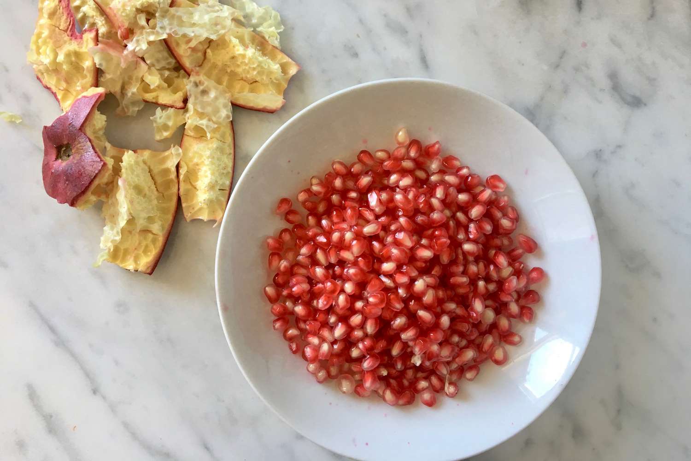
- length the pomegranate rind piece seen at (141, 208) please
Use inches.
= 2.7
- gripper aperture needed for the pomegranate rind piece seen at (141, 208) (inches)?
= 1.5
